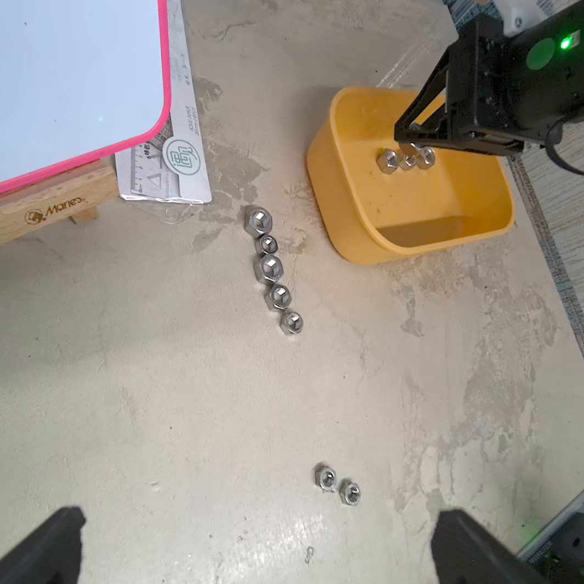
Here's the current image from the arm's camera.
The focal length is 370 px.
[request] Image-frame direction for moving the shallow yellow-orange plastic tray @ 407,212 into line with the gripper: left or right?
[reply] left
[request] Looking at the picture, is the wooden stand @ 9,215 to the right or to the left of the fingertips?
[reply] left
[request] For the gripper to move toward the wooden stand @ 9,215, is the correct image-space direction up or down?
[reply] up
[request] Does the wooden stand @ 9,215 lie farther from the camera than the shallow yellow-orange plastic tray @ 407,212, or closer to it?
[reply] closer
